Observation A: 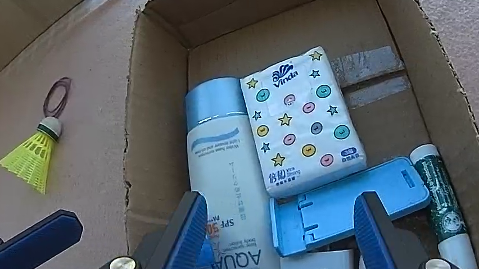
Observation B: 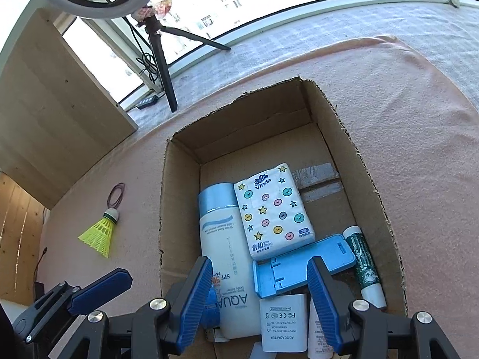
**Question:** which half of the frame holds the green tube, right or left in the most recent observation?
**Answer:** right

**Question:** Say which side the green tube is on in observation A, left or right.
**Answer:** right

